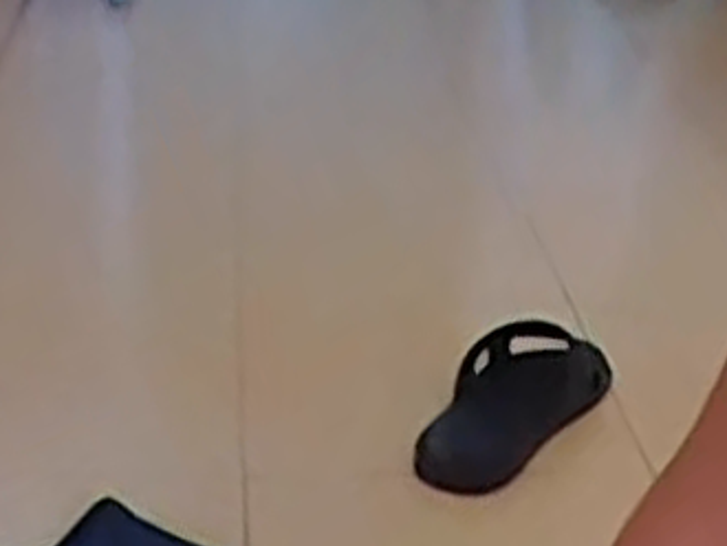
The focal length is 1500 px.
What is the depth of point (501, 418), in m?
1.109
